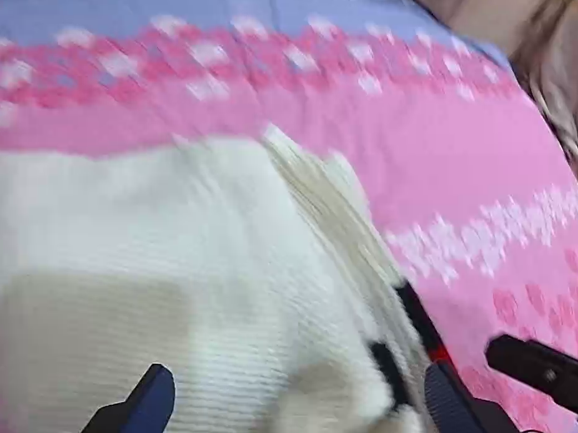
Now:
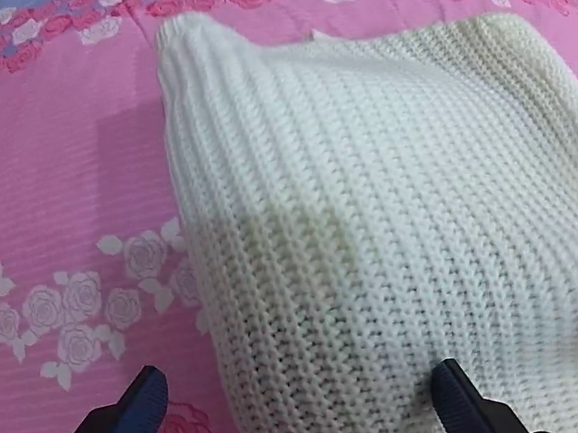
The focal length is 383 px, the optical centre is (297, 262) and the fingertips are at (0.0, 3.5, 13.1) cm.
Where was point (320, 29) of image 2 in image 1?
[181, 132]
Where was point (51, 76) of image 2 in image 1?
out of view
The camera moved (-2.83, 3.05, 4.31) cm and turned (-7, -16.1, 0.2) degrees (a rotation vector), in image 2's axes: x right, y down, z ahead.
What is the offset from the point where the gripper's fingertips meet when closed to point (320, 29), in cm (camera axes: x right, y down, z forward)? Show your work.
Match in image 1: (181, 132)
Lens distortion: too large to triangulate
Estimated depth ≈ 24.6 cm
Right of the camera ≈ 1.8 cm
Down from the camera ≈ -17.3 cm
Offset = (right, down, depth) - fingertips = (1.8, -17.3, 24.6) - (0.0, 3.5, 13.1) = (1.8, -20.8, 11.5) cm
Between the fingers? no
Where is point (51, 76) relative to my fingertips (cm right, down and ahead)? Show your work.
Match in image 1: out of view, so can't triangulate
Estimated depth ≈ 21.9 cm
Right of the camera ≈ -18.5 cm
Down from the camera ≈ -14.0 cm
Offset = (right, down, depth) - fingertips = (-18.5, -14.0, 21.9) - (0.0, 3.5, 13.1) = (-18.5, -17.5, 8.8) cm
Between the fingers? no
